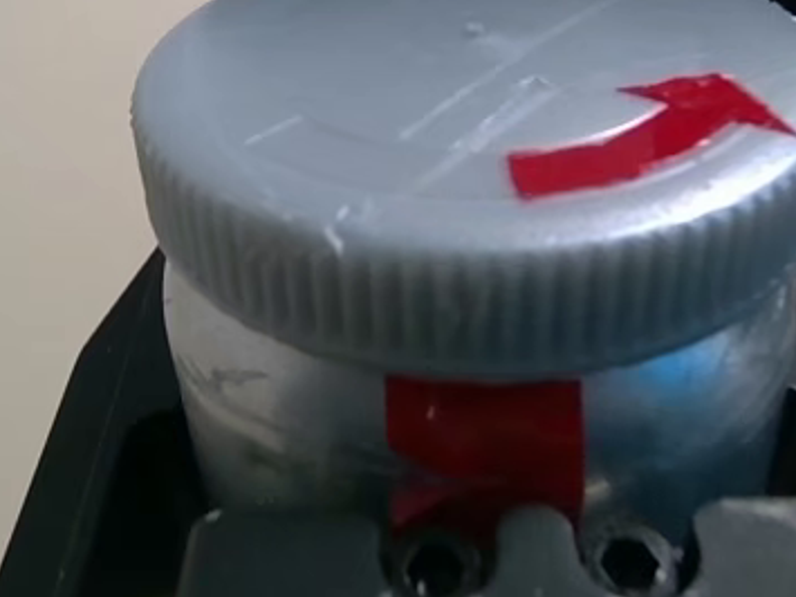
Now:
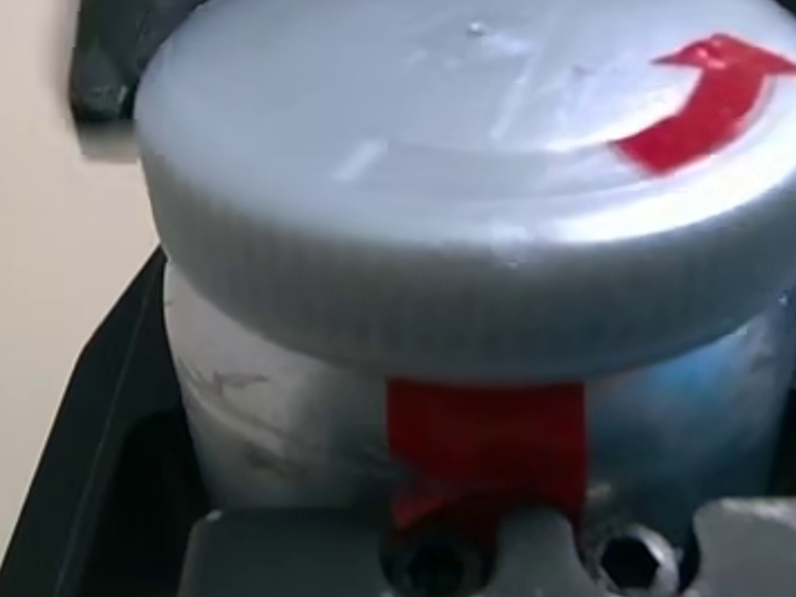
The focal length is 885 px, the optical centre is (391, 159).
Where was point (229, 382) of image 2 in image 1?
on the gripper
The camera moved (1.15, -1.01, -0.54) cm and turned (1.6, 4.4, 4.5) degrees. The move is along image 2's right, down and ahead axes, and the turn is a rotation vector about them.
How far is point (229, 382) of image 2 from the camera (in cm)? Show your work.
Same point in image 1: it moves with the camera, so can't triangulate
Depth by eye ≈ 7.6 cm
